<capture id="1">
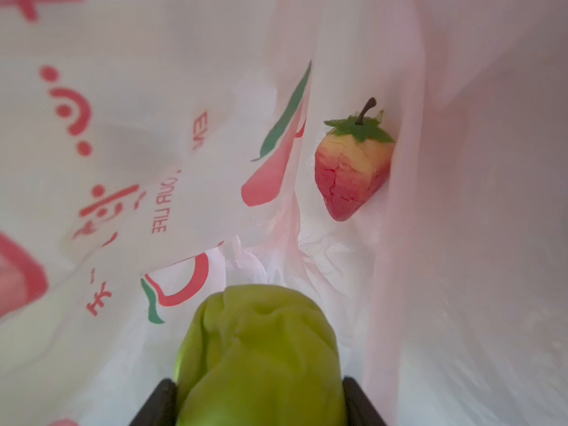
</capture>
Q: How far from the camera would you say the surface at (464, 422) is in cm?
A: 18.7
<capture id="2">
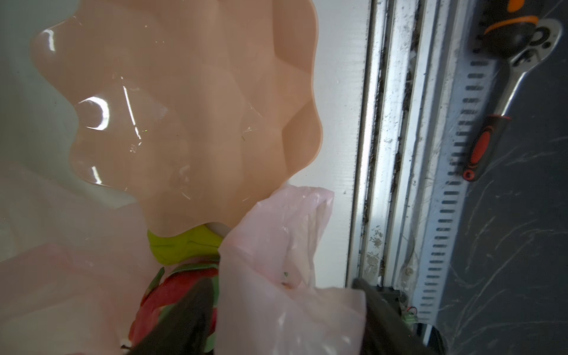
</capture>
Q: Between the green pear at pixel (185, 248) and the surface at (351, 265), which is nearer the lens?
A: green pear at pixel (185, 248)
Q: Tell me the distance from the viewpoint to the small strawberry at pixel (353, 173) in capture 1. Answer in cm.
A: 20.1
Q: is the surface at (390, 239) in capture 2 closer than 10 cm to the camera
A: No.
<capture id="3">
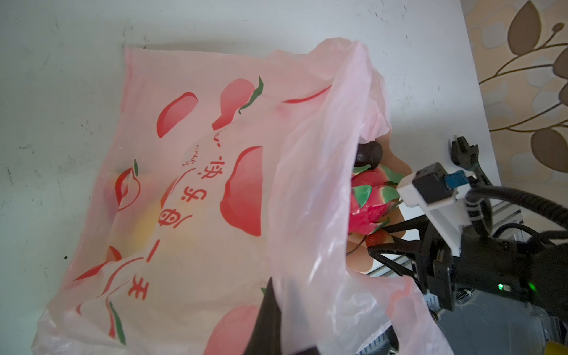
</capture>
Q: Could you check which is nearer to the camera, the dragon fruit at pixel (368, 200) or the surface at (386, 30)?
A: dragon fruit at pixel (368, 200)
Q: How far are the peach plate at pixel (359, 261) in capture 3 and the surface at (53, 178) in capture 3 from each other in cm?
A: 43.7
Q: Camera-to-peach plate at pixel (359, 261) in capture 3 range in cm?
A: 32.2
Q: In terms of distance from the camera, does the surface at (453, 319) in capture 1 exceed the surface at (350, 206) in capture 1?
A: No.
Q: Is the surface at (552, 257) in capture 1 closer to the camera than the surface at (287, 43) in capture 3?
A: Yes.
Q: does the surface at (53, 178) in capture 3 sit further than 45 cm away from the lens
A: No.
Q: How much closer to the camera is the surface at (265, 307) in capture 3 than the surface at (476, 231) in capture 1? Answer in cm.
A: 9.4
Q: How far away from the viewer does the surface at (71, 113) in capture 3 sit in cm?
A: 25.7
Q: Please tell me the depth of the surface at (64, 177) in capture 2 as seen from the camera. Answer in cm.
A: 26.9
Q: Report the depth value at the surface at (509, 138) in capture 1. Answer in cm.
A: 15.0
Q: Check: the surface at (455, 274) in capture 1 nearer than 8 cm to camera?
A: No.
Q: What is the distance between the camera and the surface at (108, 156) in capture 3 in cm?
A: 26.3
